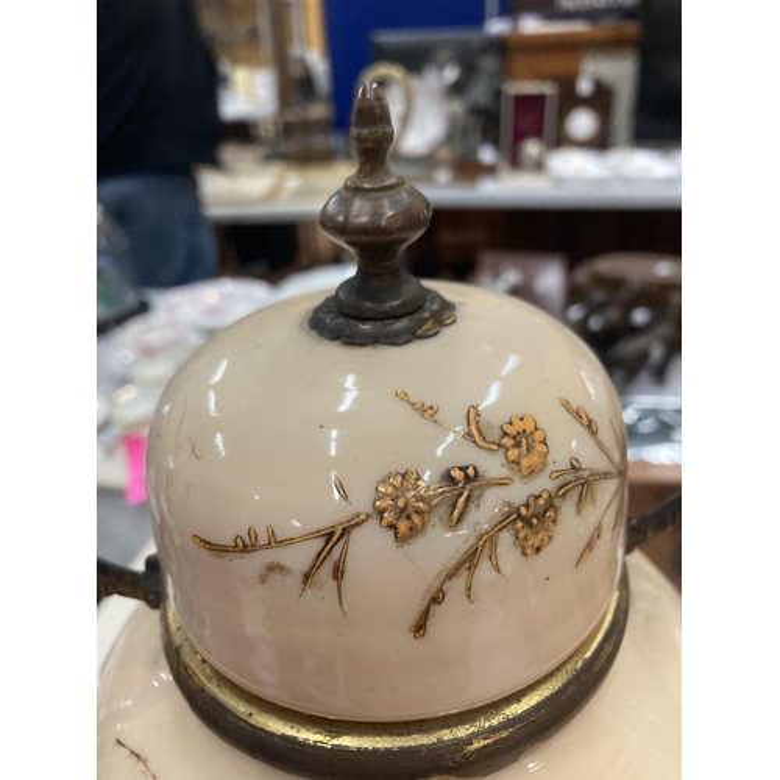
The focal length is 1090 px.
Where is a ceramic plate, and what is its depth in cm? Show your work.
Pixel: (216, 301)
Edges: (159, 309), (273, 294)
Apparent size = √((273 - 159)² + (309 - 294)²) = 115 px
Actual size ≈ 12.7 cm
Distance from the camera = focal length × actual size / apparent size = 1090 × 12.7 / 115 = 120.4 cm
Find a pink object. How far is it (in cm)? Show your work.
Pixel: (136, 468)
Edges: (134, 434), (136, 503)
Apparent size = √((136 - 134)² + (503 - 434)²) = 69 px
Actual size ≈ 6.1 cm
Distance from the camera = focal length × actual size / apparent size = 1090 × 6.1 / 69 = 96.4 cm
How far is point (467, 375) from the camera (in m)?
0.63
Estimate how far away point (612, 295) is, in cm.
117.1
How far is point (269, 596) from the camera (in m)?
0.62
